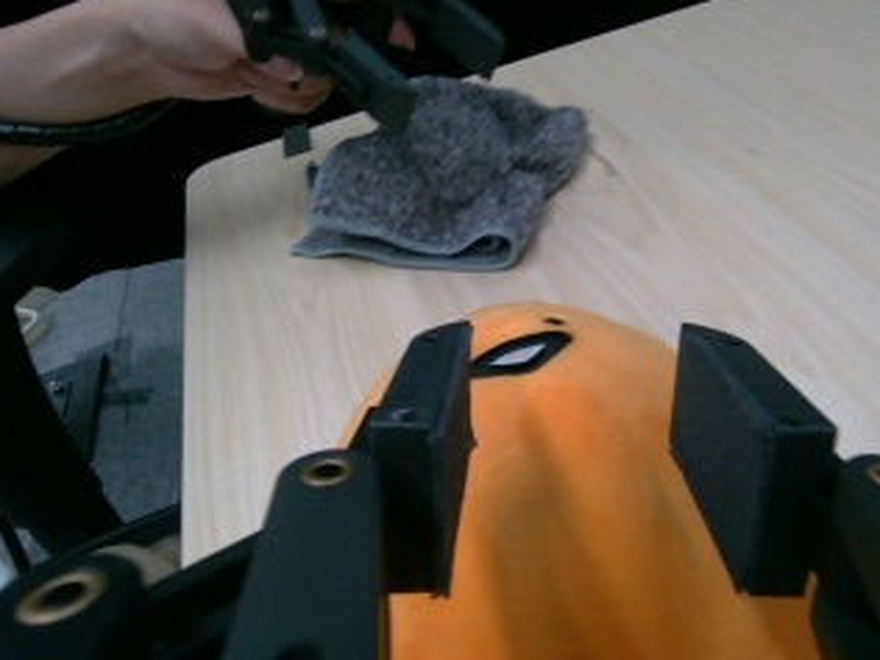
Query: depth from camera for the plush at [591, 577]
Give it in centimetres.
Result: about 10.9 cm
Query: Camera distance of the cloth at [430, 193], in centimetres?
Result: about 33.3 cm
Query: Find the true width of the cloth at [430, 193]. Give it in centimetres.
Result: about 13.3 cm
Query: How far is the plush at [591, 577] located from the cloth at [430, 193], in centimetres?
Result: about 26.1 cm
